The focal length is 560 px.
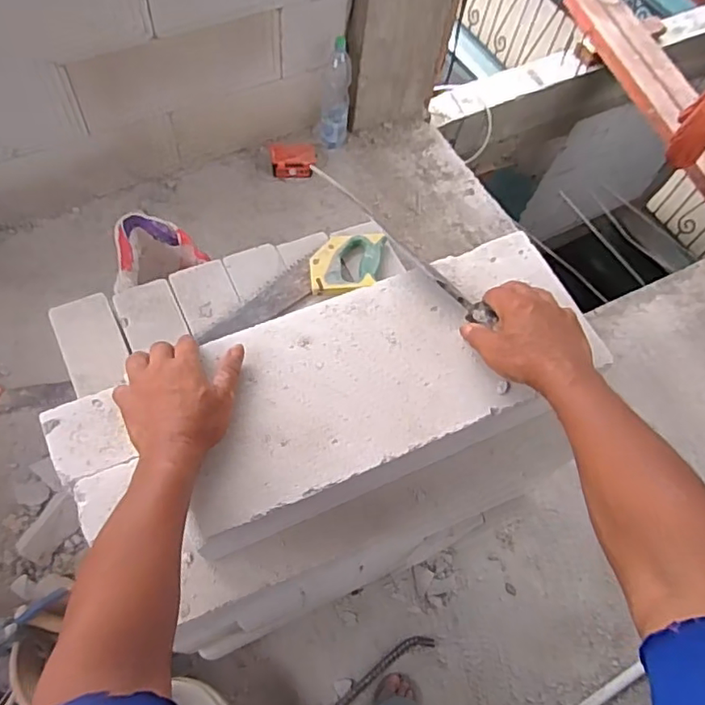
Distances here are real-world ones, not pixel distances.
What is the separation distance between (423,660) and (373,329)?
0.98 m

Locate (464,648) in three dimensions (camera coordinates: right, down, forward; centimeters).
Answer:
(27.1, 72.0, 126.3)

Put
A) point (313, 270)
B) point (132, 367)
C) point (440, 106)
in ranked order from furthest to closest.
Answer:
point (440, 106)
point (313, 270)
point (132, 367)

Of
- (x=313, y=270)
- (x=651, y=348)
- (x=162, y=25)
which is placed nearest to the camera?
(x=313, y=270)

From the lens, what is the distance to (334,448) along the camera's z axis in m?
0.55

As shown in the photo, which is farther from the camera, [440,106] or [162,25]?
[440,106]

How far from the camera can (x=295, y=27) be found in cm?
176.4

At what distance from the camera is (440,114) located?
2.35 meters

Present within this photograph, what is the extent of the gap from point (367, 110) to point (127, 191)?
0.86 meters

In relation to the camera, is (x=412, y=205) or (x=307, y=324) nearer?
(x=307, y=324)

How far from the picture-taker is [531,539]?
1.41 metres

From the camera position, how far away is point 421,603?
129.8 cm

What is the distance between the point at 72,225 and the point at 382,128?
3.669ft

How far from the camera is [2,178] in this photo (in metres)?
1.64

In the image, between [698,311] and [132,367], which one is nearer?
[132,367]

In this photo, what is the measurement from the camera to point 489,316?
60.5 centimetres

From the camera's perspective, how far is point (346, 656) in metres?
1.22

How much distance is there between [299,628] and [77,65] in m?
1.55

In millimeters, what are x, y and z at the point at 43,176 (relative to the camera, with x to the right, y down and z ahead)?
(-923, -505, 1705)

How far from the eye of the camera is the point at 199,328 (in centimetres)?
95.1

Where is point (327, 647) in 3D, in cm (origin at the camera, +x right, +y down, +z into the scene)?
(-6.1, 70.5, 122.4)

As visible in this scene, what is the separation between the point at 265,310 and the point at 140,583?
2.190 feet

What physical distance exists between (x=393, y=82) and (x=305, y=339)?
164.5cm
